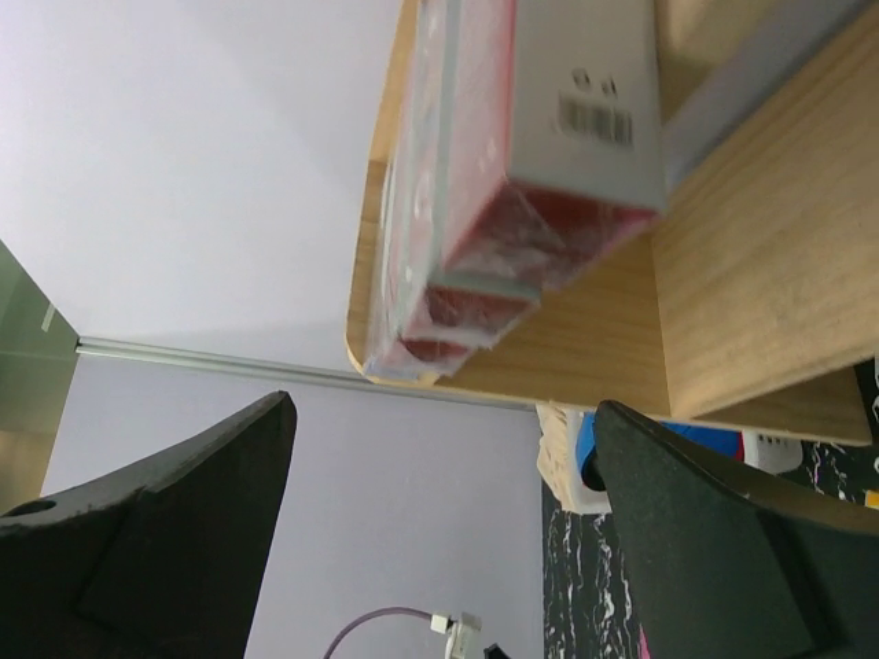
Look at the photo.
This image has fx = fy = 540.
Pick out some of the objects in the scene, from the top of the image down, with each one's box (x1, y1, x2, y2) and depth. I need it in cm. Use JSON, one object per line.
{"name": "wooden shelf", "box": [346, 0, 879, 443], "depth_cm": 36.9}
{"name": "red and white box", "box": [441, 0, 667, 288], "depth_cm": 12.2}
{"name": "white cable connector", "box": [430, 614, 452, 636], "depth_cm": 60.1}

